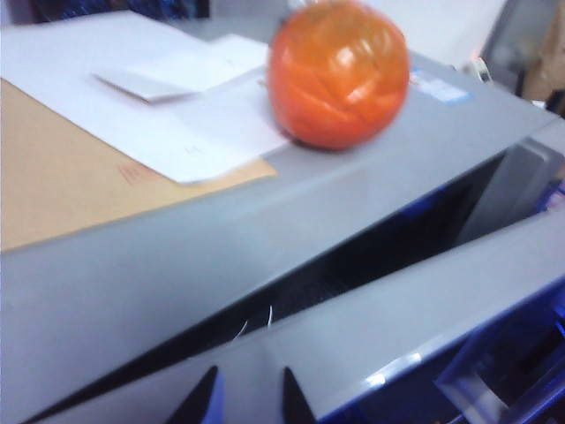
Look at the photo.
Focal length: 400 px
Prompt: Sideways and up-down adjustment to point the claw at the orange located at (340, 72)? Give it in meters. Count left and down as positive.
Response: [-0.031, -0.047]

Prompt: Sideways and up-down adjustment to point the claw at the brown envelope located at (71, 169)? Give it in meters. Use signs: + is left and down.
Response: [0.085, -0.012]

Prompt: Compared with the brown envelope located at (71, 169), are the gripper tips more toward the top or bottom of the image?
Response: bottom

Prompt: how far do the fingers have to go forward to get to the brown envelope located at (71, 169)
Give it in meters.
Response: 0.095

